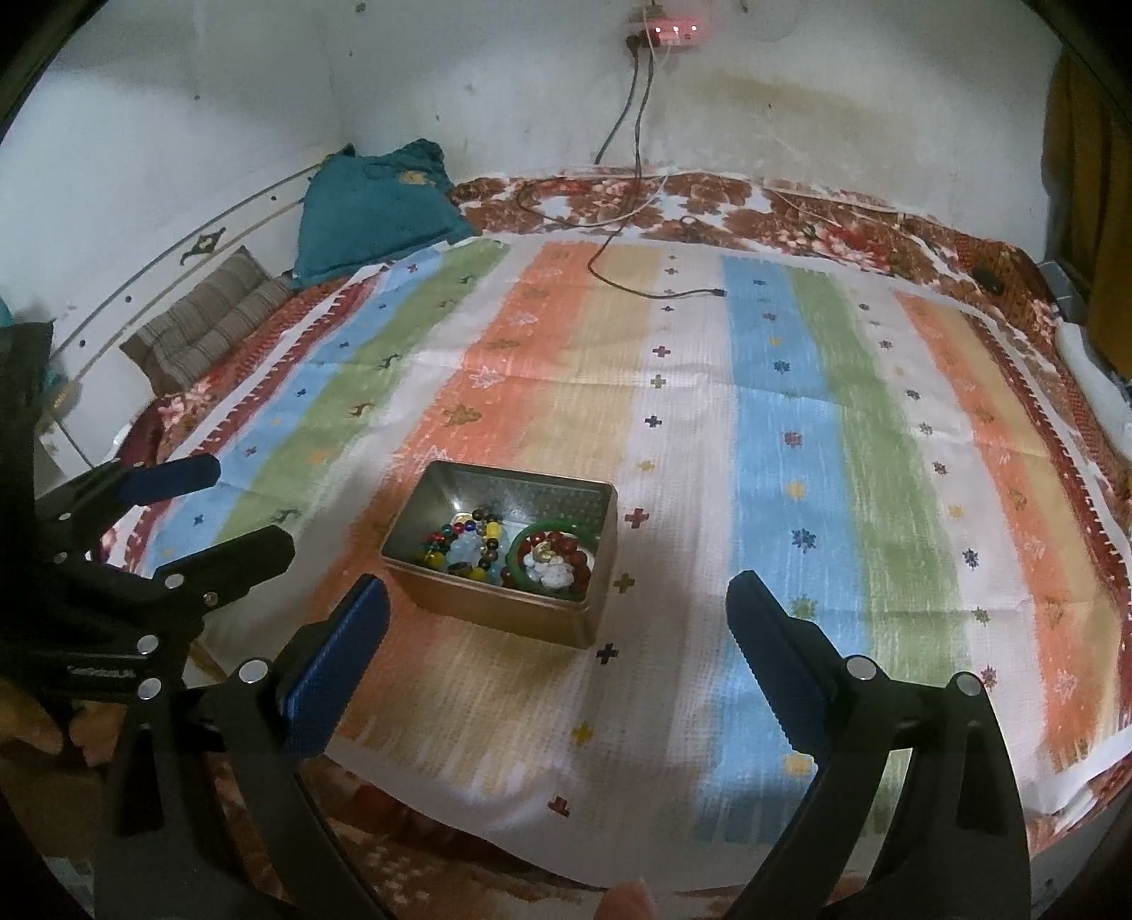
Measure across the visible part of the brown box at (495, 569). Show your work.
True size ≈ 10.8 cm
Opposite edges: (483, 625), (517, 471)
Size in the image = √((517 - 483)² + (625 - 471)²) = 158 px
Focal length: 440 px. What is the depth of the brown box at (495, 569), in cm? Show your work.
Distance = focal length · true size / size in the image = 440 · 10.8 / 158 = 30.1 cm
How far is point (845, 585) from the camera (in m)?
0.270
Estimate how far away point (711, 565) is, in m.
0.296
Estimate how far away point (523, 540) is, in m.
0.311
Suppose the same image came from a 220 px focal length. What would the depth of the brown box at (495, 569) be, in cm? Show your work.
Distance = focal length · true size / size in the image = 220 · 10.8 / 158 = 15.0 cm
